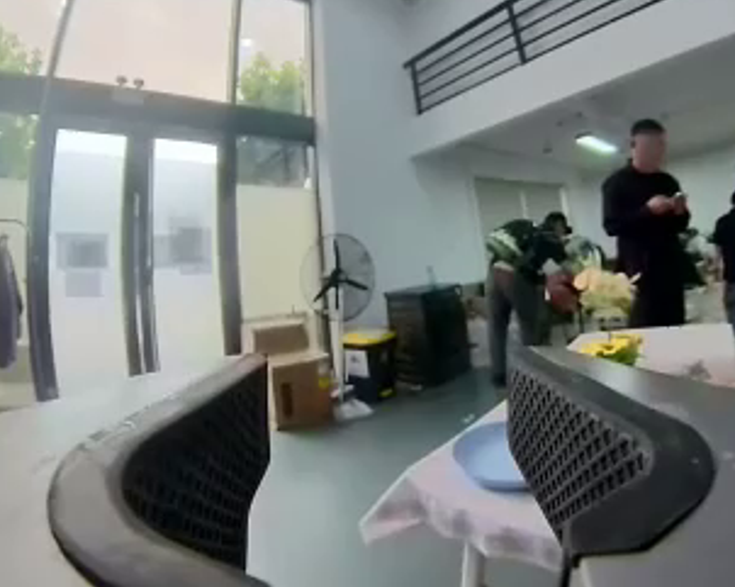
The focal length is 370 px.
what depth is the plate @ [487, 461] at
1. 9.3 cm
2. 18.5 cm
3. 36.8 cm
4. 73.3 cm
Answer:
4.
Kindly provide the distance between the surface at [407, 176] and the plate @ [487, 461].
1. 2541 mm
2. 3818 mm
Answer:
2.
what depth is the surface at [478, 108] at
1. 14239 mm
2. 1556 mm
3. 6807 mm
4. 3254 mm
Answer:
4.
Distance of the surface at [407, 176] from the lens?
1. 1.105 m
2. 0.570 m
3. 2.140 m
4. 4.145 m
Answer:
4.
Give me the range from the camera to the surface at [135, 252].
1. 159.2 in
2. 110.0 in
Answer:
2.
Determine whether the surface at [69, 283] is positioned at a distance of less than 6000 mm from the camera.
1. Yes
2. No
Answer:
1.
